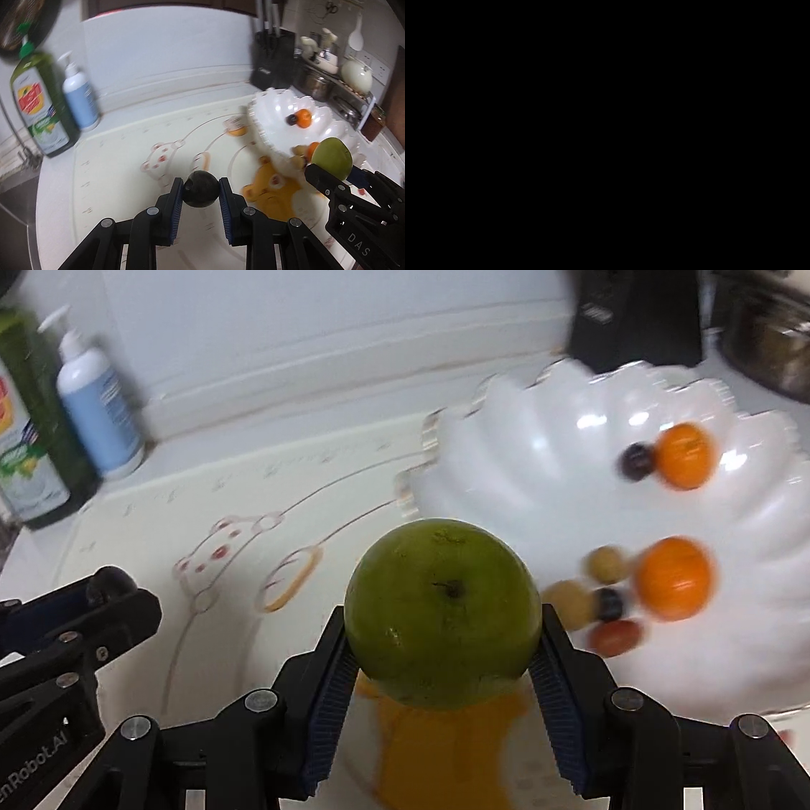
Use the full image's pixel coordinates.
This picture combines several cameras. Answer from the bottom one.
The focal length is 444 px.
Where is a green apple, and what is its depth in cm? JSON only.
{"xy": [443, 612], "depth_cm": 8.9}
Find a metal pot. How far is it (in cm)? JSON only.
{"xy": [789, 350], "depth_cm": 39.2}
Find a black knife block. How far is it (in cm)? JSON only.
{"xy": [634, 271], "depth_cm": 36.6}
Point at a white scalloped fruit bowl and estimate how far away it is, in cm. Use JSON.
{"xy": [508, 436], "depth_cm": 30.5}
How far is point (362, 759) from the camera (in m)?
0.179
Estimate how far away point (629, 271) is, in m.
0.370
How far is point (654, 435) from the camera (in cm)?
31.1
